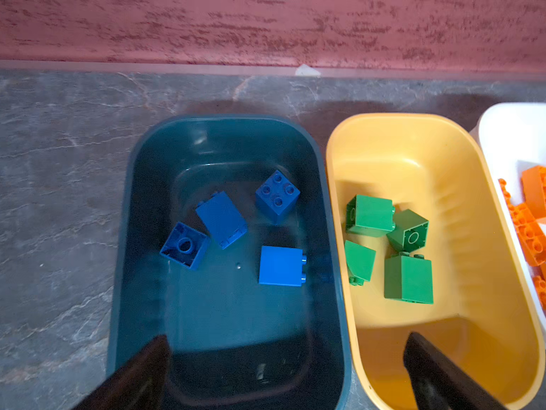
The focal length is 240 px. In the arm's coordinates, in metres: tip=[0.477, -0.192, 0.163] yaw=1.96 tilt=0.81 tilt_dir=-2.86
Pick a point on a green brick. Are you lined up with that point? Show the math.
Green brick: at (360, 256)
Spot straight below the gripper: (267, 320)
Error right in the image ≈ 0.086 m
Error up in the image ≈ 0.054 m
Image right, in the arm's axes = (cos(yaw), sin(yaw)) = (cos(1.96), sin(1.96)) = (-0.379, 0.925)
Image up, in the arm's axes = (-sin(yaw), cos(yaw)) = (-0.925, -0.379)
Move = error right × image right + error up × image up = 0.086 × (-0.379, 0.925) + 0.054 × (-0.925, -0.379) = (-0.083, 0.059) m
Target = tip + move = (0.477, -0.192) + (-0.083, 0.059) = (0.394, -0.133) m
Distance to move = √((-0.083)² + 0.059²) = 0.102 m
Lined up (within 0.02 m)? 0.102 ≥ 0.02, so no
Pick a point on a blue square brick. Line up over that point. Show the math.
Blue square brick: at (186, 245)
Spot straight below the gripper: (267, 320)
Error right in the image ≈ -0.080 m
Error up in the image ≈ 0.064 m
Image right, in the arm's axes = (cos(yaw), sin(yaw)) = (cos(1.96), sin(1.96)) = (-0.379, 0.925)
Image up, in the arm's axes = (-sin(yaw), cos(yaw)) = (-0.925, -0.379)
Move = error right × image right + error up × image up = -0.080 × (-0.379, 0.925) + 0.064 × (-0.925, -0.379) = (-0.029, -0.098) m
Target = tip + move = (0.477, -0.192) + (-0.029, -0.098) = (0.448, -0.290) m
Distance to move = √((-0.029)² + (-0.098)²) = 0.102 m
Lined up to begin with (within 0.02 m)? 0.102 ≥ 0.02, so no
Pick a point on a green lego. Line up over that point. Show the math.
Green lego: at (408, 284)
Spot straight below the gripper: (267, 320)
Error right in the image ≈ 0.130 m
Error up in the image ≈ 0.029 m
Image right, in the arm's axes = (cos(yaw), sin(yaw)) = (cos(1.96), sin(1.96)) = (-0.379, 0.925)
Image up, in the arm's axes = (-sin(yaw), cos(yaw)) = (-0.925, -0.379)
Move = error right × image right + error up × image up = 0.130 × (-0.379, 0.925) + 0.029 × (-0.925, -0.379) = (-0.076, 0.109) m
Target = tip + move = (0.477, -0.192) + (-0.076, 0.109) = (0.401, -0.083) m
Distance to move = √((-0.076)² + 0.109²) = 0.133 m
Lined up to begin with (within 0.02 m)? 0.133 ≥ 0.02, so no
